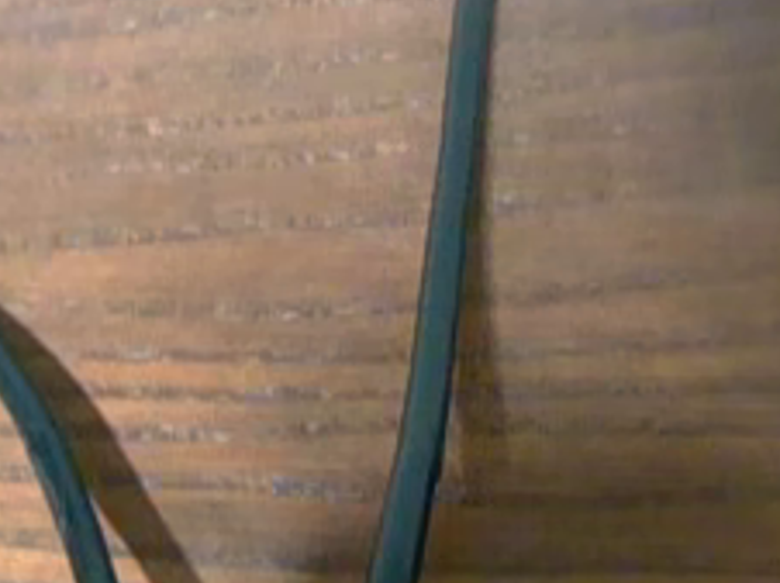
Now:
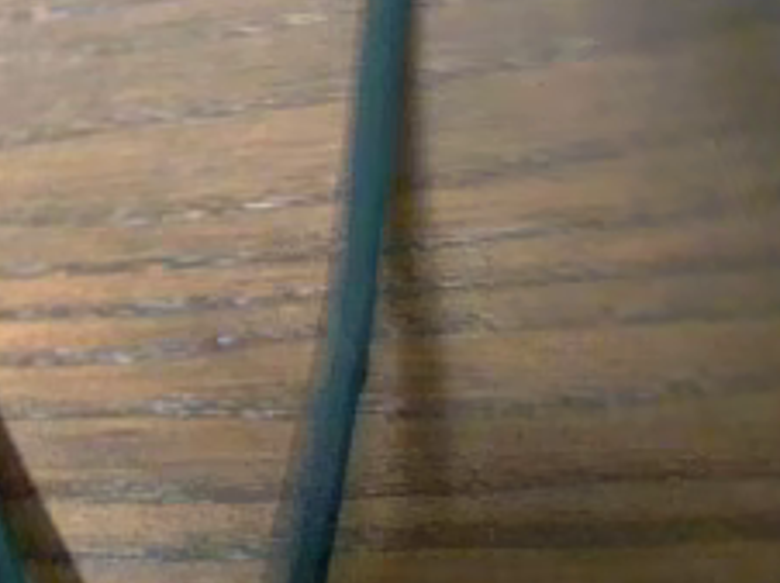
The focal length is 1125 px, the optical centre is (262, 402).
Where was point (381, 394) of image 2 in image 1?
[448, 484]
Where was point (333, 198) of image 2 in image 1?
[412, 304]
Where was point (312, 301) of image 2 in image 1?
[390, 399]
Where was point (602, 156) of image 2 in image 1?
[645, 287]
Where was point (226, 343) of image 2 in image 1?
[312, 430]
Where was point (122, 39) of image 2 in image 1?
[227, 155]
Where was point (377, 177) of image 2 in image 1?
[450, 293]
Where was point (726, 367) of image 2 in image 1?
[746, 477]
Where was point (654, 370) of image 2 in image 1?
[684, 476]
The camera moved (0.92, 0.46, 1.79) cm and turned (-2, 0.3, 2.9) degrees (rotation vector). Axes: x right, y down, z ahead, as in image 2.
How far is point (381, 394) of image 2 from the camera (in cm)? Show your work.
In image 1: (448, 484)
Lens distortion: small
Corrected for the turn = (448, 484) rotated by (2, -0.3, -2.9) degrees = (445, 435)
Parallax in x = 445 - 381 = 64 px
Pixels from centre = 445 - 262 = 183 px
Depth = (focal length * move right - pixels from centre * move ahead) / parallax = (1125 * 0.92 - 183 * 1.79) / 64 = (1035 - 327.57) / 64 = 707.43 / 64 = 11.1 cm
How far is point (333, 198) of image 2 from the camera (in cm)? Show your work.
In image 1: (412, 304)
Lens distortion: small
Corrected for the turn = (412, 304) rotated by (2, -0.3, -2.9) degrees = (400, 257)
Parallax in x = 400 - 333 = 67 px
Pixels from centre = 400 - 262 = 138 px
Depth = (focal length * move right - pixels from centre * move ahead) / parallax = (1125 * 0.92 - 138 * 1.79) / 67 = (1035 - 247.02) / 67 = 787.98 / 67 = 11.8 cm
